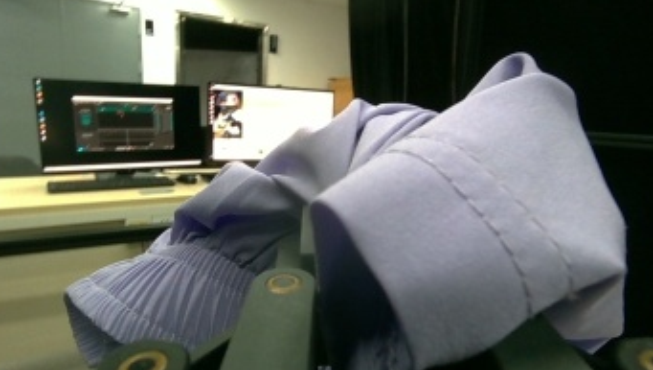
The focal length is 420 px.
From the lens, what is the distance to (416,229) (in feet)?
0.216

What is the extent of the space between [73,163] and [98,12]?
2.731 meters

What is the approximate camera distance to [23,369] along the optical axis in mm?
1524

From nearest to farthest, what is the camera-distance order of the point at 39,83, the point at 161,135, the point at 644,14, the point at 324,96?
the point at 644,14 < the point at 39,83 < the point at 161,135 < the point at 324,96

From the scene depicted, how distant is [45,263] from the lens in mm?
1244

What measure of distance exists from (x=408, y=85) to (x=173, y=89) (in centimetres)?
96.0

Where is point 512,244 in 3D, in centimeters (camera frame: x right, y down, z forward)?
(2.8, 0.9, 6.4)

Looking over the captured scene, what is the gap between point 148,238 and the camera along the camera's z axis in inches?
41.99

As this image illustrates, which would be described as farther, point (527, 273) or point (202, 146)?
point (202, 146)

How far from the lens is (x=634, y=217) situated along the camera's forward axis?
128.6 cm

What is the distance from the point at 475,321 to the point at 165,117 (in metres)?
1.829

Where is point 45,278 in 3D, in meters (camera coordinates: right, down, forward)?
(-0.865, 0.288, 1.249)

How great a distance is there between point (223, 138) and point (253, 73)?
327.1cm

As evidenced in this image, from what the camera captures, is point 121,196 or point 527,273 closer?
point 527,273

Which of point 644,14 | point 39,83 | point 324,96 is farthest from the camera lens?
point 324,96

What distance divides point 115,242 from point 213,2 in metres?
3.981

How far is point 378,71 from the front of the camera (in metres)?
2.223

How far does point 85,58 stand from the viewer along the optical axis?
3.631 m

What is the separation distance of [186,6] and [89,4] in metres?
0.927

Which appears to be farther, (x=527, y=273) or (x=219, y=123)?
(x=219, y=123)

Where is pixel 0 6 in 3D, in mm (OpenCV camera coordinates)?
(-2559, -1400, 3222)

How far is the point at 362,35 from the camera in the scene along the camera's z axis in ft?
7.438

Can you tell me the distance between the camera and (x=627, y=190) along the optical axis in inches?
50.87
